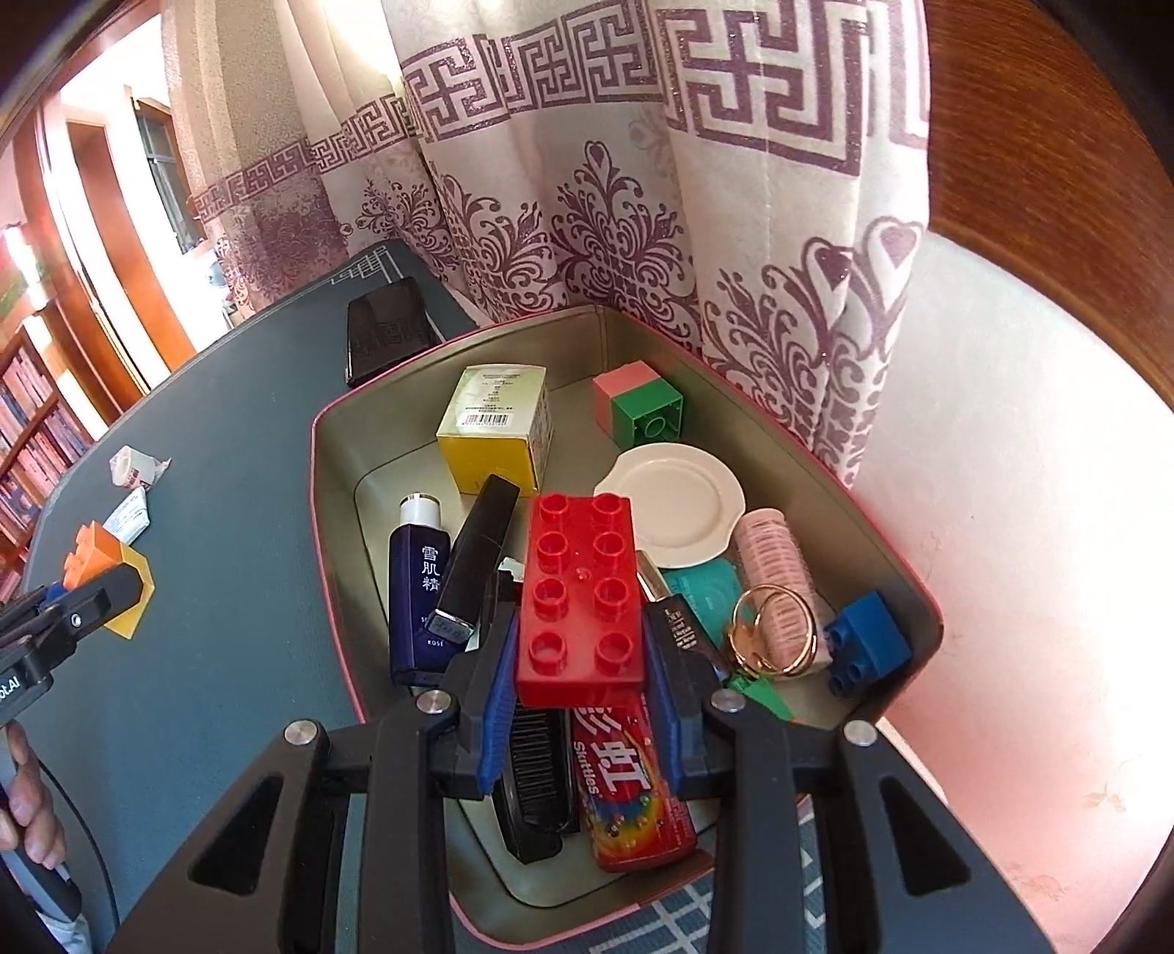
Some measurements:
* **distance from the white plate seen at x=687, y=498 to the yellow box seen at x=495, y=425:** 9 cm
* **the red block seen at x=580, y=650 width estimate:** 3 cm
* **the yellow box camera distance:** 20 cm
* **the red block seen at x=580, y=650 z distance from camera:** 10 cm
